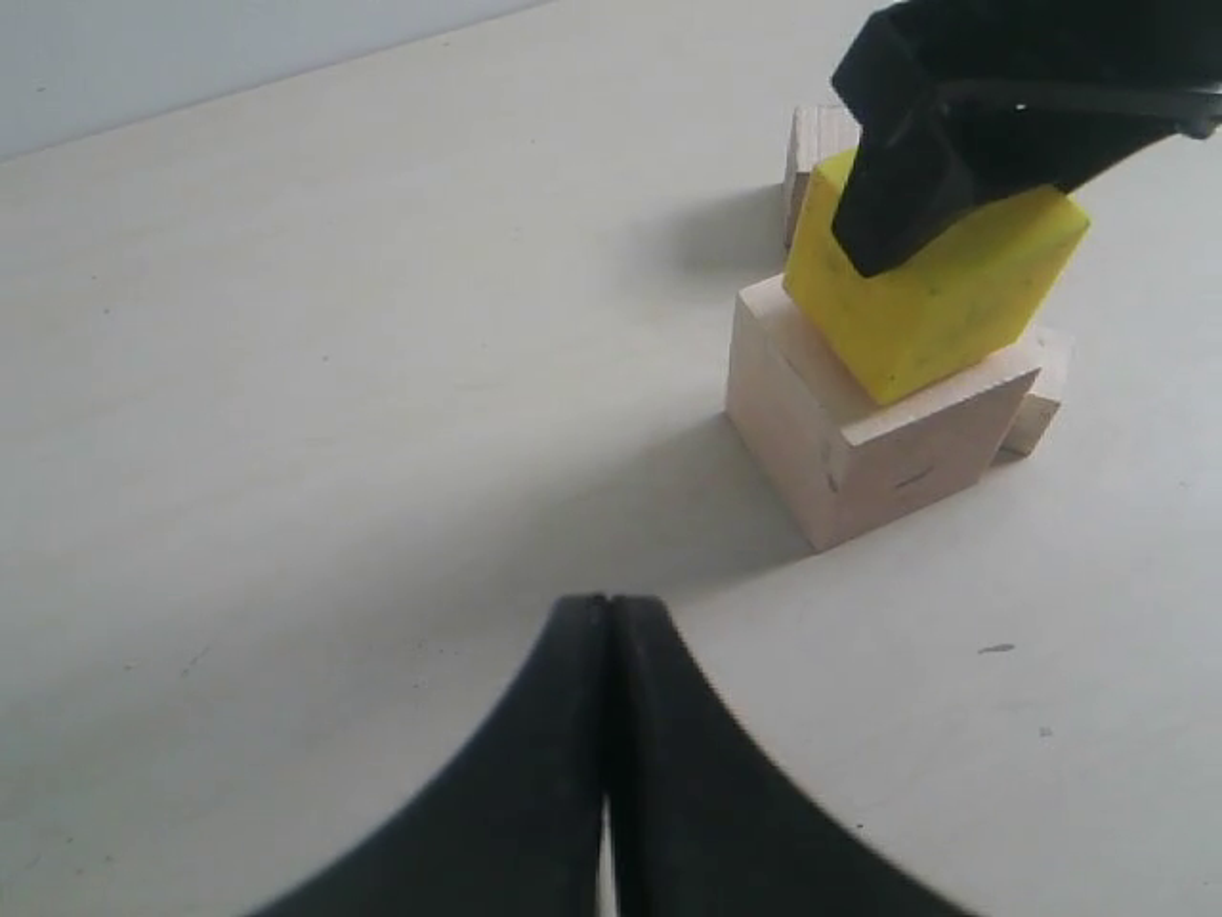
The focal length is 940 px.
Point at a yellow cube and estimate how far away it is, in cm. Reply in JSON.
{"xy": [909, 325], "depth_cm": 28.0}
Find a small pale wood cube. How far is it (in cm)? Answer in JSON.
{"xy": [850, 463], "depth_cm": 32.7}
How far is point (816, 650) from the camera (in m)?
0.358
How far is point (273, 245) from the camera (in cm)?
49.7
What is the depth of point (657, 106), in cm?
55.2
